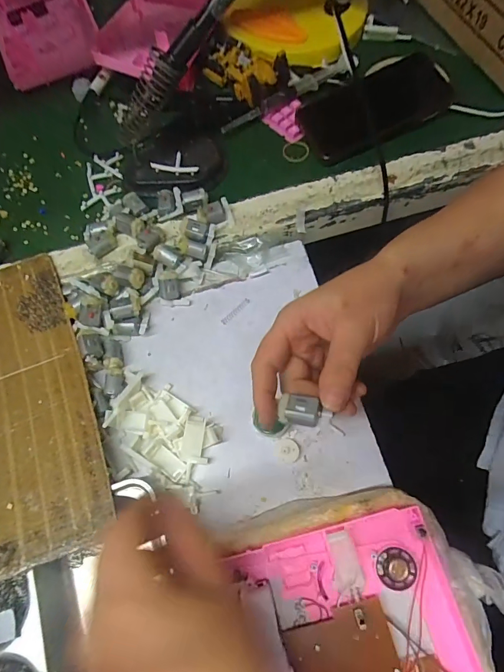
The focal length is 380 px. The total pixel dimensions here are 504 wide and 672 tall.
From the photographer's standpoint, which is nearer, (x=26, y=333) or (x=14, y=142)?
(x=26, y=333)

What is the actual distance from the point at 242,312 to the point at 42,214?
0.266 meters

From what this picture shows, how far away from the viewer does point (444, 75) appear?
1.599 ft

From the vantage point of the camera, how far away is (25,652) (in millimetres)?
249

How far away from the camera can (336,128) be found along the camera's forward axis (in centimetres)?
46.2

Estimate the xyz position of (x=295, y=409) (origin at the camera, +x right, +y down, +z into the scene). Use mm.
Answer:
(28, 48, 239)

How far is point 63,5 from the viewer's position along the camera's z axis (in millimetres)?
543

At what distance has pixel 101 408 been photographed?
0.340 metres

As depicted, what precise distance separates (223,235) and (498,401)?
334 mm

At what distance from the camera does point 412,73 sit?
479mm

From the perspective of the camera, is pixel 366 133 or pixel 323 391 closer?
pixel 323 391

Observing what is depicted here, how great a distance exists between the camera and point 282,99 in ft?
1.565

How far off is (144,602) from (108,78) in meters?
0.573

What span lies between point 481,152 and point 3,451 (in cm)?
56.3

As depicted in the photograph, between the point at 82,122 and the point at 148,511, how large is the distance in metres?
0.494

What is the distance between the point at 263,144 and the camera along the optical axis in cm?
47.3

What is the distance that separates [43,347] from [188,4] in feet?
1.625

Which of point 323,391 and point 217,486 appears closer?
point 323,391

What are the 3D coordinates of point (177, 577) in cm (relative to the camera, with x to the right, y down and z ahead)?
(-3.5, 11.4, 16.7)

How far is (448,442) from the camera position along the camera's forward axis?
15.71 inches

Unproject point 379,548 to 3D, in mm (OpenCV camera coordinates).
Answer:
(96, 160, 271)

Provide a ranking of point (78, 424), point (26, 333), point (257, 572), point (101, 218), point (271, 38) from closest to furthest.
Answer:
point (257, 572) → point (78, 424) → point (26, 333) → point (101, 218) → point (271, 38)

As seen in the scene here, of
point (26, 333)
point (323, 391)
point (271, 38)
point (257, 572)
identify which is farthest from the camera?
point (271, 38)
